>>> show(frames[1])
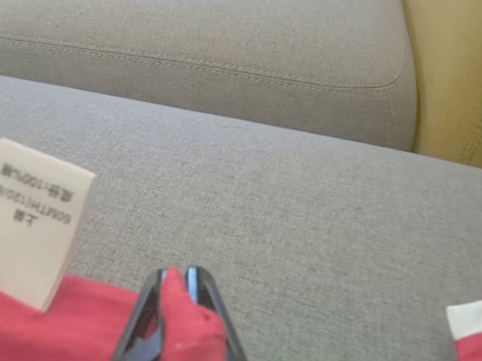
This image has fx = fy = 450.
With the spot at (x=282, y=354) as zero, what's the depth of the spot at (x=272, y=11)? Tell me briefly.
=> That's about 0.372 metres.
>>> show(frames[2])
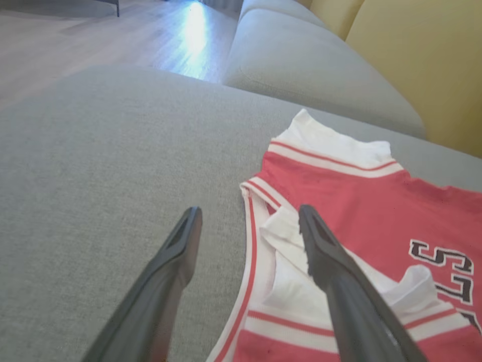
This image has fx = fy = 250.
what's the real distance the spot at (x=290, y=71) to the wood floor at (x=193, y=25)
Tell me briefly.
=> ~1.975 metres
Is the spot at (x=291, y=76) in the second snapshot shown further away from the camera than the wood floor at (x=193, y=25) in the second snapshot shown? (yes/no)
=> No
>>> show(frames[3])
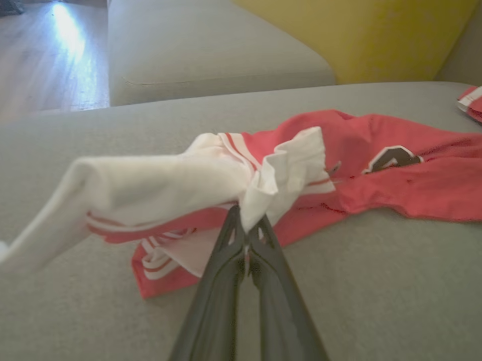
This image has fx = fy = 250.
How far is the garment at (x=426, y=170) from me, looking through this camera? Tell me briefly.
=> 0.237 metres, roughly.
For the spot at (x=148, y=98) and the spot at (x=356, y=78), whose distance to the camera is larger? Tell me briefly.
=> My answer is the spot at (x=356, y=78).
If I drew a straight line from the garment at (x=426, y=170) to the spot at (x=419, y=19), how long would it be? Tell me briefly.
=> 0.540 metres or so.
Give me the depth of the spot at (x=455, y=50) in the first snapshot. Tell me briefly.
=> Approximately 0.475 metres.
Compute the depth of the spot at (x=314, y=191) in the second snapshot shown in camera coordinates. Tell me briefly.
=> About 0.235 metres from the camera.
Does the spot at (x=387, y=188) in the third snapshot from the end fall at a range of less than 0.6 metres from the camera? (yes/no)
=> Yes
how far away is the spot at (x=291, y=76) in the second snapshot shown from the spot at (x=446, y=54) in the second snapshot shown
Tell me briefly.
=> Approximately 0.494 metres.
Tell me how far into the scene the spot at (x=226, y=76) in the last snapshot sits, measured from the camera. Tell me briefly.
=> Estimated at 0.553 metres.
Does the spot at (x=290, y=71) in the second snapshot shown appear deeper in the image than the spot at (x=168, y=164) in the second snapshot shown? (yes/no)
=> Yes
